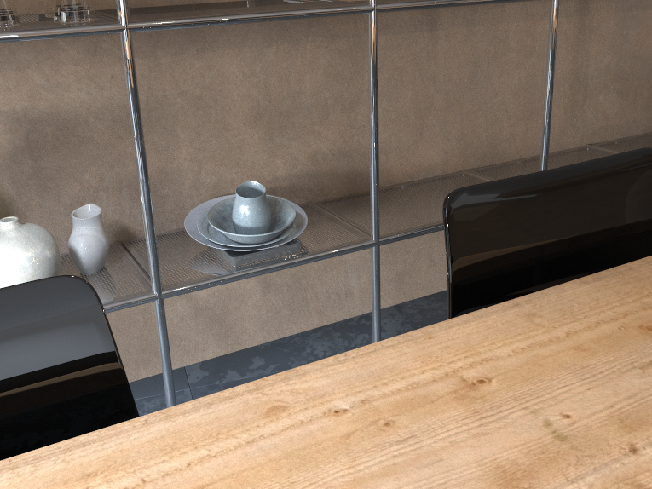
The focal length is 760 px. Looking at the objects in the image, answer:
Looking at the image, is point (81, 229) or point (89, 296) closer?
point (89, 296)

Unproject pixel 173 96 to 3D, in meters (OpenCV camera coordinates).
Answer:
(-0.39, -0.38, 1.92)

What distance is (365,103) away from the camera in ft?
7.22

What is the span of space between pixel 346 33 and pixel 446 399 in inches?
61.7

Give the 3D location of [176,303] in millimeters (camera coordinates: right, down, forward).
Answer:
(-414, 164, 2116)

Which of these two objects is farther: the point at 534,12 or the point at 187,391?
the point at 534,12

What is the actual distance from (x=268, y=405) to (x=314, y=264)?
158 centimetres

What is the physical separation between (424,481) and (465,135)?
6.31ft

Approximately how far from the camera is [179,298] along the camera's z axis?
2.11 metres

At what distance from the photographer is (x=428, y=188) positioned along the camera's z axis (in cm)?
229

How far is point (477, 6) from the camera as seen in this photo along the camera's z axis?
2.28 meters

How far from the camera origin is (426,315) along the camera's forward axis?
2423mm

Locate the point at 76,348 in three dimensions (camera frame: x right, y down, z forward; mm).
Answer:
(-252, 105, 774)

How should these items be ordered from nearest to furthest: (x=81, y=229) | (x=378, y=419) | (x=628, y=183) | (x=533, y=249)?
(x=378, y=419)
(x=533, y=249)
(x=628, y=183)
(x=81, y=229)

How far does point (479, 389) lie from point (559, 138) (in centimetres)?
207

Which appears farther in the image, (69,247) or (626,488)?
(69,247)

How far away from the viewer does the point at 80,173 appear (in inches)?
73.8

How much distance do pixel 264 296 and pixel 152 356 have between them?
0.36 metres

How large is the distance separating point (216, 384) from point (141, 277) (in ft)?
1.57

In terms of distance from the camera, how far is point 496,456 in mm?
639

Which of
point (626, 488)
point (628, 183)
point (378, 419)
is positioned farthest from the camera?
point (628, 183)

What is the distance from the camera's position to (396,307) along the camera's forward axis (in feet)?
8.16

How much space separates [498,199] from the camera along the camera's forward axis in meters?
1.02
